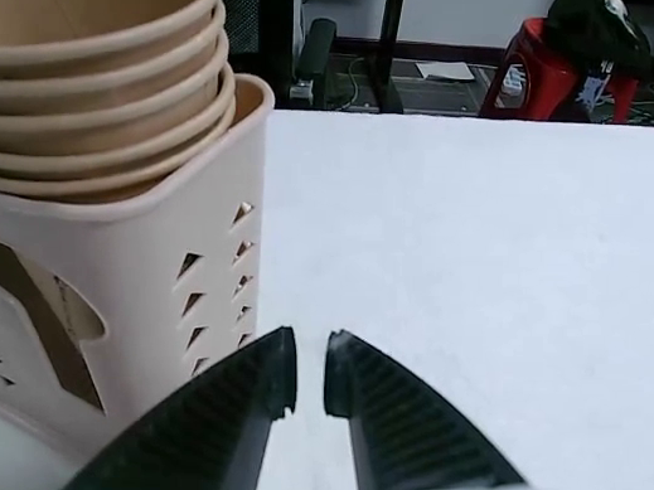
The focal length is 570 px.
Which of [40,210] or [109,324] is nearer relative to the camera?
[40,210]

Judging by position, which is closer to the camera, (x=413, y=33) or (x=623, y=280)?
(x=623, y=280)

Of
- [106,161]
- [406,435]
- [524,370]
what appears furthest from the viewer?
[524,370]

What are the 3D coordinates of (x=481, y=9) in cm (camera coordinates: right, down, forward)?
(46.7, -71.0, 174.7)

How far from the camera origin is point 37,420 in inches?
9.83

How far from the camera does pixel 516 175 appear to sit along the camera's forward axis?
0.41 metres

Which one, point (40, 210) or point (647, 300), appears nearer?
point (40, 210)

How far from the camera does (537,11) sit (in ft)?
5.73

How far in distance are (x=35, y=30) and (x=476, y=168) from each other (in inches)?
12.60

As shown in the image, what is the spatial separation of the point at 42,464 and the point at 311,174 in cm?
23.6

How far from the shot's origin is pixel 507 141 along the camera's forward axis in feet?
1.44

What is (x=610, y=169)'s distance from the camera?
0.42 metres

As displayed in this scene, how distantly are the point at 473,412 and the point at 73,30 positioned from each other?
229 millimetres

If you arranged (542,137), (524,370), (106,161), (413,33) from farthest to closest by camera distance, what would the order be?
(413,33)
(542,137)
(524,370)
(106,161)

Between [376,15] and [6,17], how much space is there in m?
1.71

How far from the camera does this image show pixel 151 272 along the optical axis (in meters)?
0.15

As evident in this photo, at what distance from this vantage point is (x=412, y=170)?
0.41 metres

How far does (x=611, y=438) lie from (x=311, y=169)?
23.9cm

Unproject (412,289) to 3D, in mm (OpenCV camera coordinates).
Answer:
(49, 25, 327)

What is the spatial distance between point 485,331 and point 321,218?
121 millimetres

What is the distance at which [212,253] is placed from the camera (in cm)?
16.9

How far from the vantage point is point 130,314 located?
15.3 cm

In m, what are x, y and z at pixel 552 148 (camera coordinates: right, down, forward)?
(0.169, -0.073, 0.436)
